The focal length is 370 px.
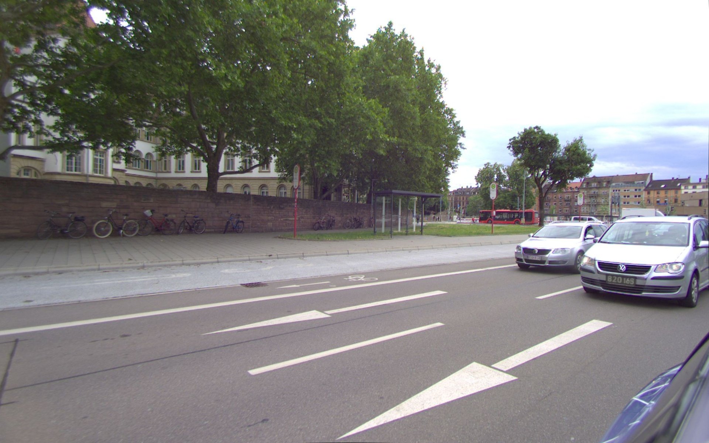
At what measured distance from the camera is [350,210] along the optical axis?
3278cm

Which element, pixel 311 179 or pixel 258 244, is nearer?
pixel 258 244

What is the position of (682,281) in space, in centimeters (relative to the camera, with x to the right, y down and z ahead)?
(571, 106, 628)

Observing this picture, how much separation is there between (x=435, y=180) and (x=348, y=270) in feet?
127

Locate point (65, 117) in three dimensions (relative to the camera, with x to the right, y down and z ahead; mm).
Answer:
(-12258, -4134, 15814)

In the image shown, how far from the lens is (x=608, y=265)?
711 centimetres

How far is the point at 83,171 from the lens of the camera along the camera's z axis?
3914 centimetres

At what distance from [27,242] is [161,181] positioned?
4866 centimetres

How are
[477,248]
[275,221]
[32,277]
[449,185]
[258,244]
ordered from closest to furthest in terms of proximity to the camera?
[32,277], [258,244], [477,248], [275,221], [449,185]

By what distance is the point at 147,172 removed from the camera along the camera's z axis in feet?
185

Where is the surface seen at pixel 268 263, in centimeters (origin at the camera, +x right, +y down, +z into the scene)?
(-254, 137, 1142)

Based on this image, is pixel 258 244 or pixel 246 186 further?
pixel 246 186

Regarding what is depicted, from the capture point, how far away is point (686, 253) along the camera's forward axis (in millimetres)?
6457

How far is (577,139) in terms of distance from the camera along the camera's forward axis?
129 feet

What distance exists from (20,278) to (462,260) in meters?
12.7

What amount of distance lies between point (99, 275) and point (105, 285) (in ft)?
3.79

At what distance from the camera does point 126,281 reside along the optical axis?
327 inches

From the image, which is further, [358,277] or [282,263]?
[282,263]

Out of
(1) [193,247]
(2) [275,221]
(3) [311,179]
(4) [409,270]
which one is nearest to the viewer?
(4) [409,270]

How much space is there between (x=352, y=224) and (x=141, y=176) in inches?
1547

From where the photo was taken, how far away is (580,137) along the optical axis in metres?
38.8

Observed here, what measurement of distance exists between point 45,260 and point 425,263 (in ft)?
35.8

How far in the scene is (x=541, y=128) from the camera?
3981 cm
